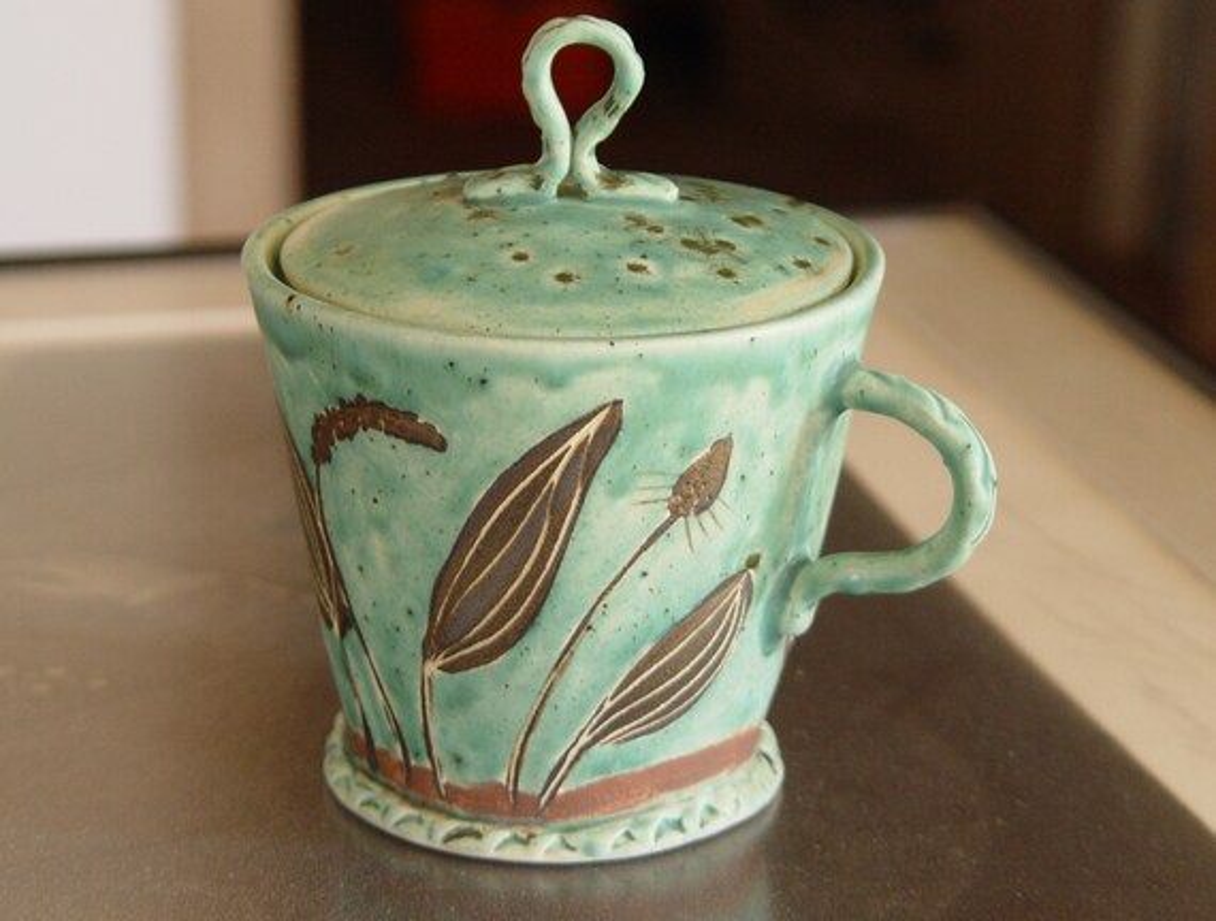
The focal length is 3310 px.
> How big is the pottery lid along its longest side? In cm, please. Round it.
8
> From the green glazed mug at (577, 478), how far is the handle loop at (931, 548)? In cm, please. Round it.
6
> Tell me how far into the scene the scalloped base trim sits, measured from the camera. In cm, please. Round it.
52
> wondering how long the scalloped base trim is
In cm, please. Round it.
7
